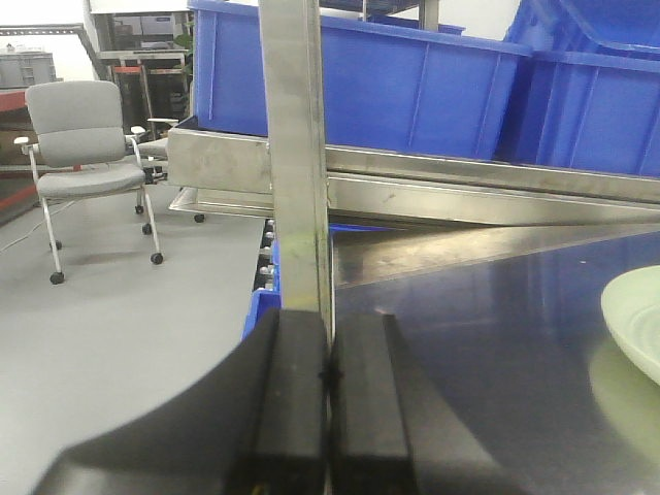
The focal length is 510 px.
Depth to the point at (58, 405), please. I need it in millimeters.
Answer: ~1600 millimeters
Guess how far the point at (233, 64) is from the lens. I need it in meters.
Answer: ~0.671 meters
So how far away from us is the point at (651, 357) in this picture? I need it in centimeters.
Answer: ~33.4 centimeters
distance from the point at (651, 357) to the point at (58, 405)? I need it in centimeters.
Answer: ~169.9 centimeters
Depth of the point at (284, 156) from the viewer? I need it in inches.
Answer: ~21.2 inches
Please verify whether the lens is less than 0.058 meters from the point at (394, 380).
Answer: no
